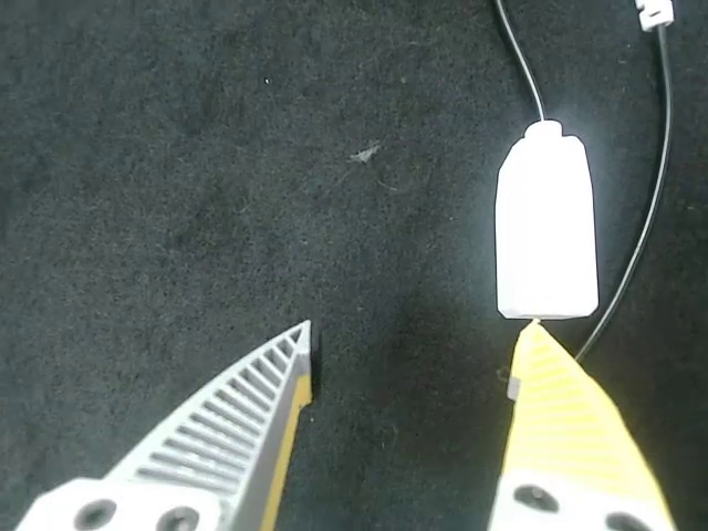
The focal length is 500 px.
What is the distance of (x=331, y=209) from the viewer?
0.161 metres

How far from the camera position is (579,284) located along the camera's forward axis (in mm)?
129

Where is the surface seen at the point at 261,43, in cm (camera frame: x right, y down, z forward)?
(-2.7, -7.2, 16.7)

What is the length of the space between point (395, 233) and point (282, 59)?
69mm

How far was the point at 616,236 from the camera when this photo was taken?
0.511ft

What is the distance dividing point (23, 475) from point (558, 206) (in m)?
0.179

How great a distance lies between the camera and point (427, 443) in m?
0.153

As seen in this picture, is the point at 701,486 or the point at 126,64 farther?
the point at 126,64

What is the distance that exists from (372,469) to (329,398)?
0.025 metres

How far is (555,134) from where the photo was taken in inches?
5.59

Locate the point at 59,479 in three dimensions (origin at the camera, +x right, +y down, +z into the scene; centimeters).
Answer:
(-8.9, 6.8, 15.8)

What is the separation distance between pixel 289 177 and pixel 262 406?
85mm

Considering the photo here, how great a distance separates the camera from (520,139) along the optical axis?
0.159 meters

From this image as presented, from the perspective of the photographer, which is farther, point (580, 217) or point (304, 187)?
point (304, 187)

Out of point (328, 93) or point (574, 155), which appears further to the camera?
point (328, 93)

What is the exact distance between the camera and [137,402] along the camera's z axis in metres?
0.159

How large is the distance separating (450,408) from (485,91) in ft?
0.329

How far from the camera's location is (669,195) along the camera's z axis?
156 millimetres

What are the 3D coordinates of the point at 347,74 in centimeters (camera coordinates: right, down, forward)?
(0.2, -6.1, 16.4)

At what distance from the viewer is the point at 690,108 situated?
0.158 metres
